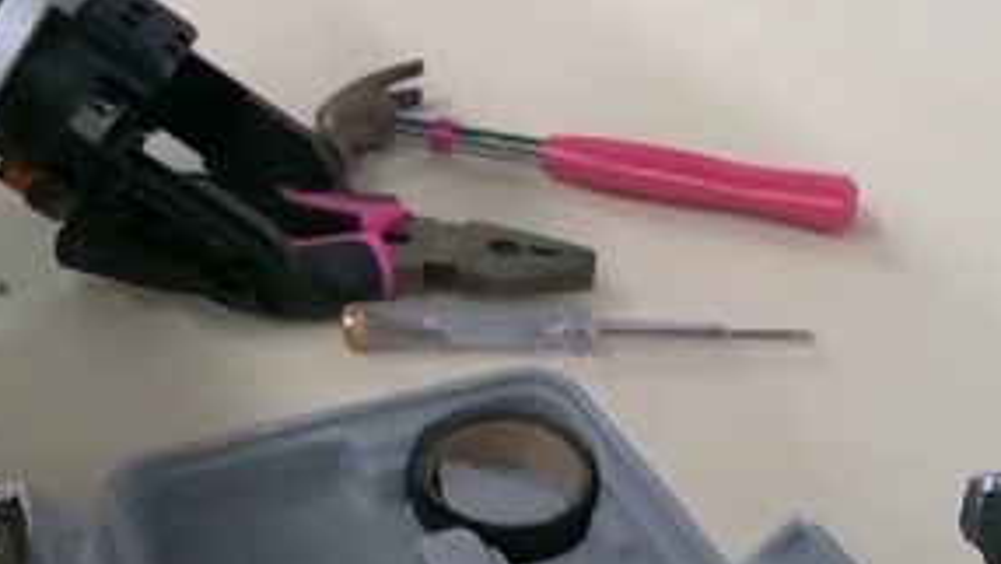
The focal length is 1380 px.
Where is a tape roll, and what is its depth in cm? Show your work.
Position in the image: (519, 443)
Edge pixels: (414, 447), (594, 514)
Span in pixels = sqrt((594 - 414)^2 + (514 - 447)^2) = 192 px
True span: about 4.5 cm
Depth = focal length * true span / span in pixels = 1380 * 4.5 / 192 = 32.3 cm
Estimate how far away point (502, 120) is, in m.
0.50
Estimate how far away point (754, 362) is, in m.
0.39
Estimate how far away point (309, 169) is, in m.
0.41
